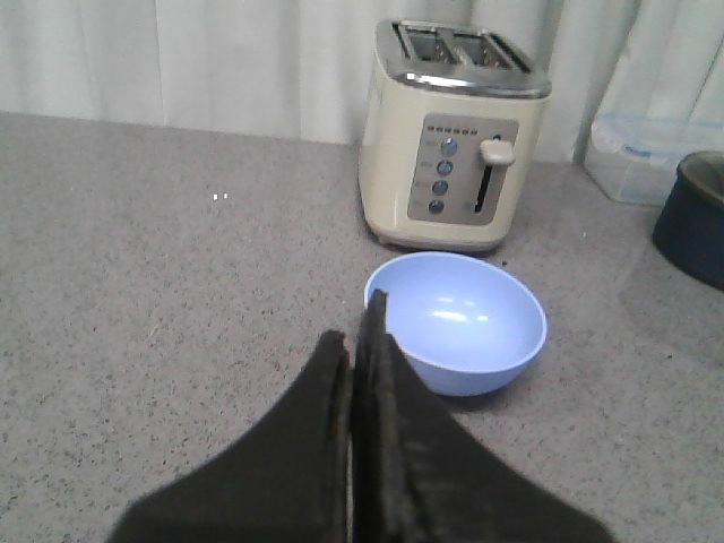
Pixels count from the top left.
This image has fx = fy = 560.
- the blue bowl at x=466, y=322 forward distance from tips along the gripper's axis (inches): 12.1
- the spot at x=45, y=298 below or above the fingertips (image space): above
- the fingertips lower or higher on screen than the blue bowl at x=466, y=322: lower
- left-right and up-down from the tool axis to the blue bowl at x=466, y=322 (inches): right 3.5 and down 5.7
